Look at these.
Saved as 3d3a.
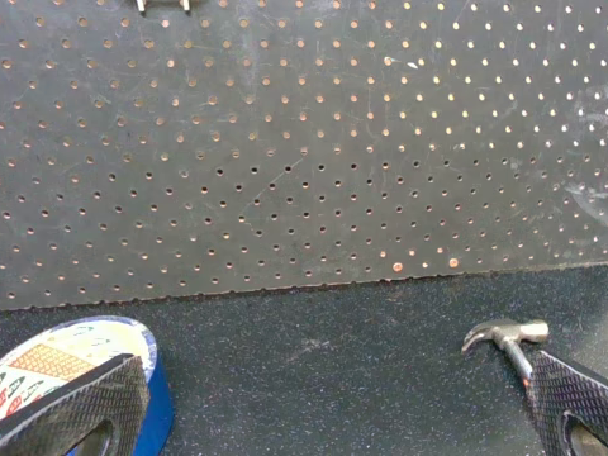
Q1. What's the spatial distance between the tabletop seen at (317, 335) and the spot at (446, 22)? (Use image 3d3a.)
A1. 24.9 cm

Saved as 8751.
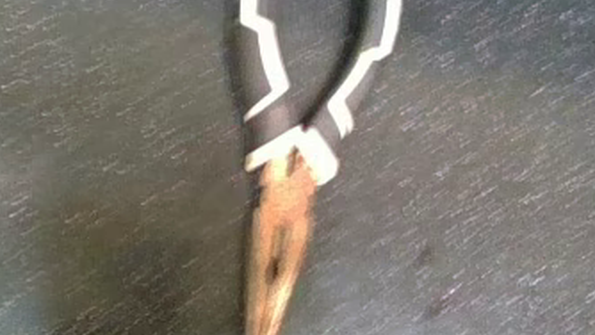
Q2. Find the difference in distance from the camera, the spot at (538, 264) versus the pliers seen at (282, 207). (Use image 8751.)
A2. 3.8 cm

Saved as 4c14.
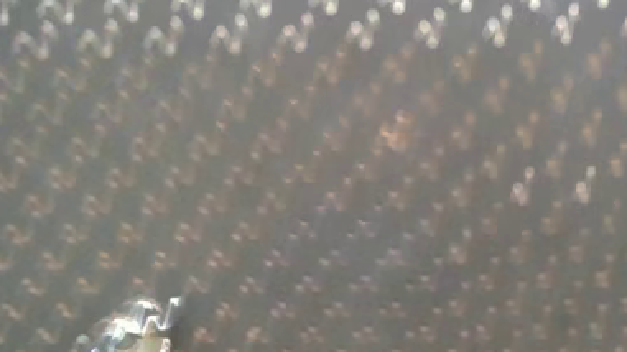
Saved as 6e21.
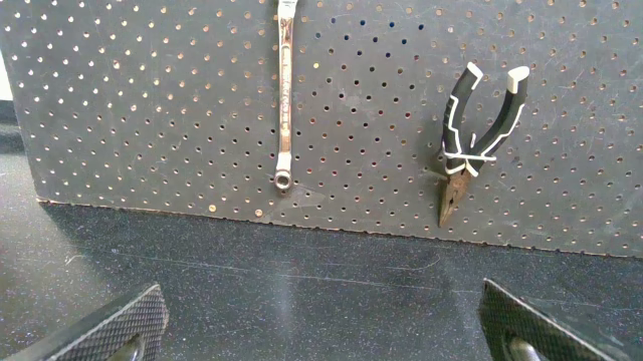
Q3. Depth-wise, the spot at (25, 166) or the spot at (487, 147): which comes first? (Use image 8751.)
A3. the spot at (25, 166)

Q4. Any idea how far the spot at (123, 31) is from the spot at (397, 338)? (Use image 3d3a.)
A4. 28.4 cm

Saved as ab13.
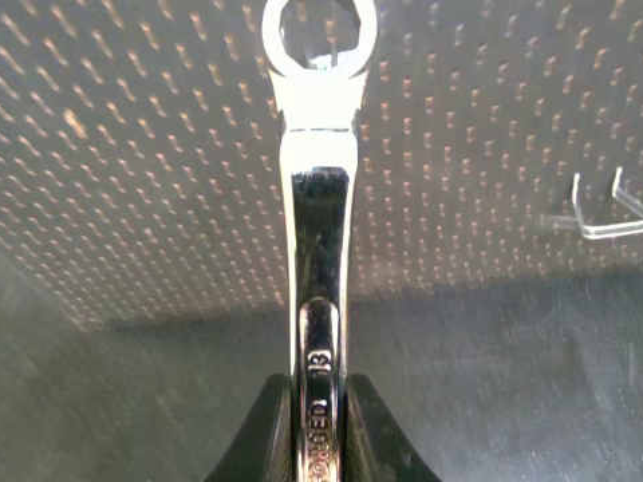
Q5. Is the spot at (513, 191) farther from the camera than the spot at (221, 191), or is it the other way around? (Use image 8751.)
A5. the spot at (513, 191)

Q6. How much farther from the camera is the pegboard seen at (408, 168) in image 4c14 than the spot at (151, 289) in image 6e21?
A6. 12.1 cm

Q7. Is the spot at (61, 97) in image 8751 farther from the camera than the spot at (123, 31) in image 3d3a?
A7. no

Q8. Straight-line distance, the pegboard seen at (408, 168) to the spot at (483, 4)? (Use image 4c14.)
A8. 6.7 cm

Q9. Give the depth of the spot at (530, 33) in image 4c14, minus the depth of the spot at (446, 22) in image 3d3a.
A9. -9.9 cm

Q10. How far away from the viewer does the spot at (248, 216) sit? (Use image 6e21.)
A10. 36.3 cm

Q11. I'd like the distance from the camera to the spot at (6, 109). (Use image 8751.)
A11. 18.5 cm

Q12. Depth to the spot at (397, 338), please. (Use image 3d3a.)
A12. 30.4 cm

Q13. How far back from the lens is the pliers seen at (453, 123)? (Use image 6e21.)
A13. 27.2 cm

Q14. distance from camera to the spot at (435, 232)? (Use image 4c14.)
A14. 22.0 cm

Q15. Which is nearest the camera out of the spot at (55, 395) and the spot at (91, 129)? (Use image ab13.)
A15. the spot at (91, 129)

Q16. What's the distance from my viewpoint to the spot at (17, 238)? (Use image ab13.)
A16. 32.8 cm

